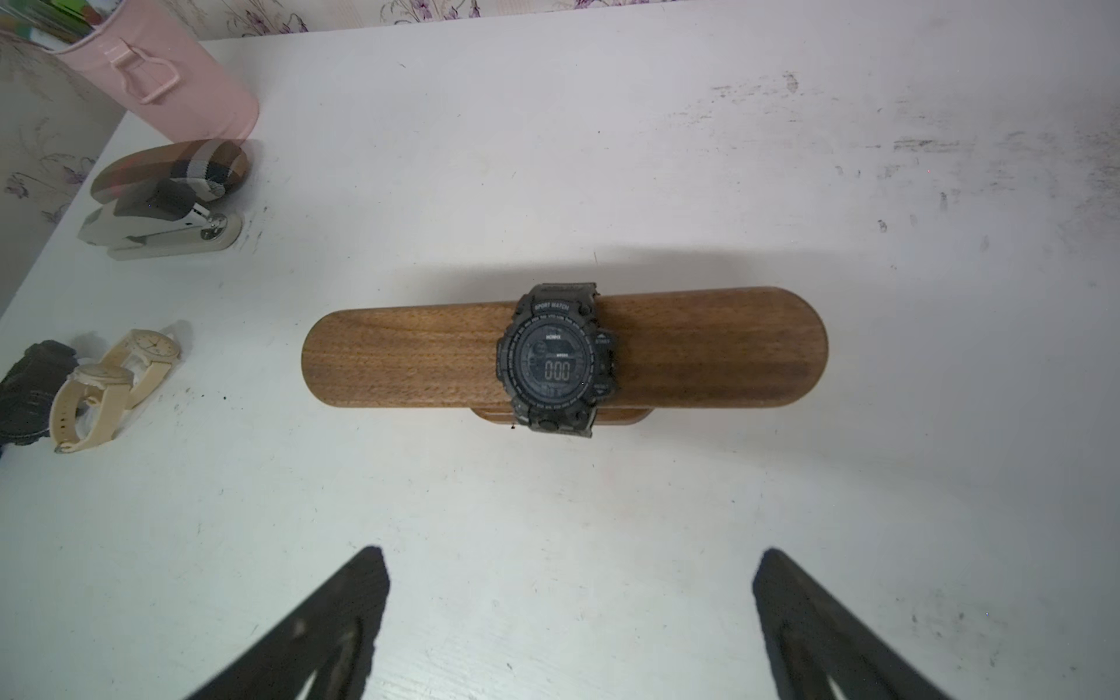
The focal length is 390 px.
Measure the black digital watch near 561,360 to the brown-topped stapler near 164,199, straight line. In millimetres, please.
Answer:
390 mm
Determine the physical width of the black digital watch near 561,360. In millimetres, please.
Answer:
51 mm
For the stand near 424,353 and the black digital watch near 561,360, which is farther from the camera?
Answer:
The stand
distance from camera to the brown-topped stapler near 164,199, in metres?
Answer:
0.33 m
